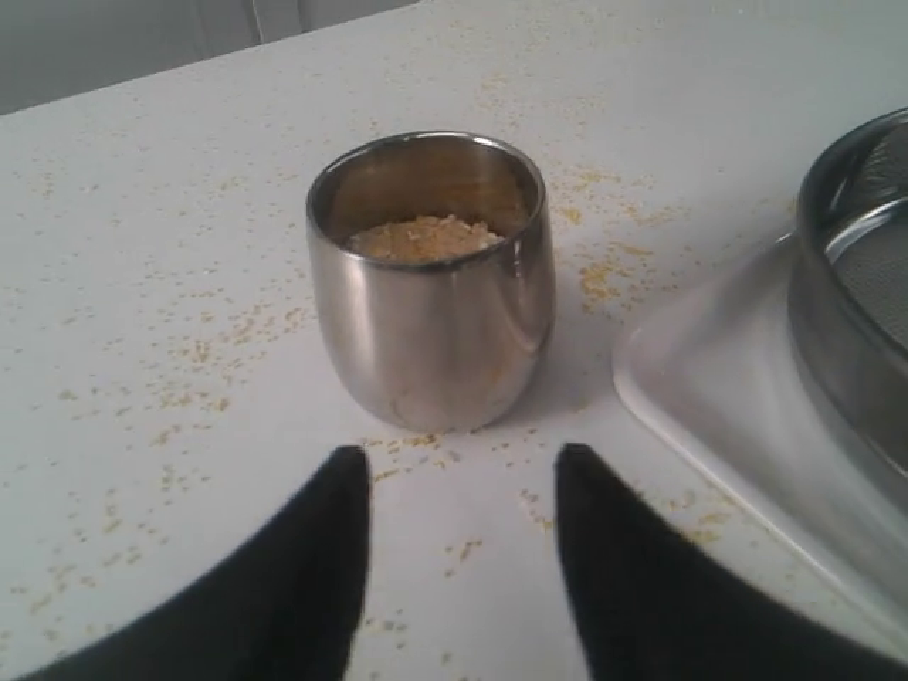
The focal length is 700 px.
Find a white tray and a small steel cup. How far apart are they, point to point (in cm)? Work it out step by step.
White tray: at (707, 368), depth ≈ 23.6 cm
Small steel cup: at (436, 346), depth ≈ 18.9 cm
Offset in the image plane ≈ 9.1 cm
Depth offset = 23.6 - 18.9 = 4.7 cm
Distance = √(offset in the image plane² + depth offset²) = √(9.1² + 4.7²) = 10.2 cm
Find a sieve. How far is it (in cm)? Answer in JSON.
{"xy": [849, 169], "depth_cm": 25.2}
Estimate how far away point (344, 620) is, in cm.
10.0
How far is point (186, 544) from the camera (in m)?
0.203
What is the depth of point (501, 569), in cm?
19.3
